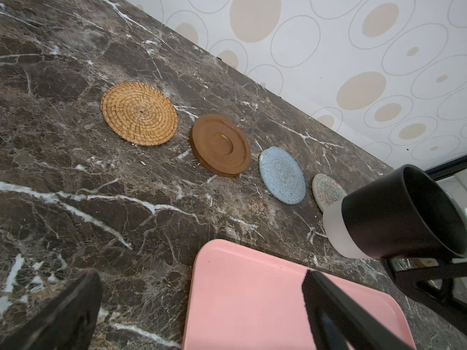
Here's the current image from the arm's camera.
the smooth brown disc at (x=218, y=141) observed depth (cm)	33.5
end effector advance needed to reach the blue-grey knitted round (cm)	26.6
jaw tips to the black mug forward along the tool axis (cm)	9.3
the blue-grey knitted round left-right relation to gripper	right
the smooth brown disc at (x=218, y=141) lateral side vs the fingertips	right
the black mug side relative to gripper (left/right)	right
